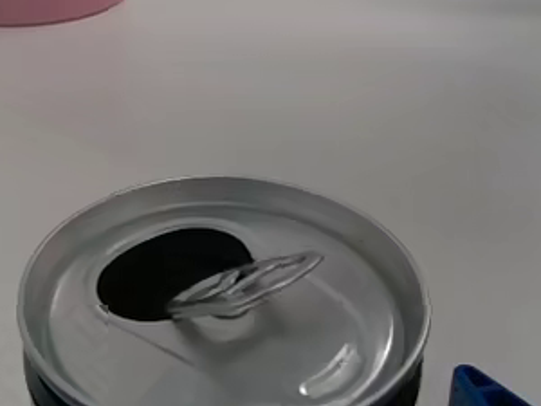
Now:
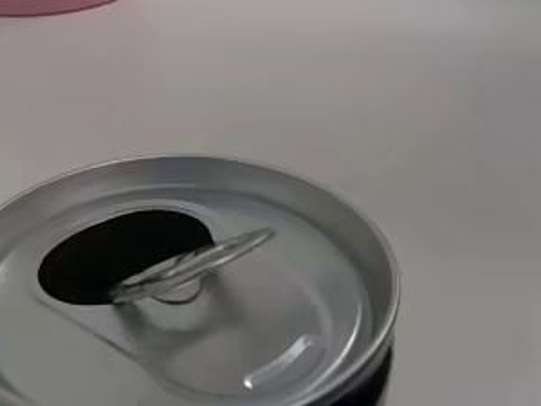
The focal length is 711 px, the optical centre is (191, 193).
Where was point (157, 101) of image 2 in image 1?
[142, 110]
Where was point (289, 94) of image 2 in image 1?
[267, 104]
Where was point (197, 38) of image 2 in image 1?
[180, 50]
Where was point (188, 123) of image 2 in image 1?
[171, 130]
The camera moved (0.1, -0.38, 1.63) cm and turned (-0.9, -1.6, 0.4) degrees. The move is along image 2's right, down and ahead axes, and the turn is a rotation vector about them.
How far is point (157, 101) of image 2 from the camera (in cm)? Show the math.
Match in image 1: (142, 110)
Lens distortion: small
With the camera's turn undone = (142, 110) rotated by (0.9, 1.6, -0.4) degrees = (161, 99)
Parallax in x = 161 - 157 = 4 px, too small to triangulate
Depth ≈ 36.2 cm
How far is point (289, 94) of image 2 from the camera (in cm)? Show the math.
Match in image 1: (267, 104)
Lens distortion: small
With the camera's turn undone = (267, 104) rotated by (0.9, 1.6, -0.4) degrees = (287, 92)
Parallax in x = 287 - 289 = -2 px, too small to triangulate
Depth ≈ 36.0 cm
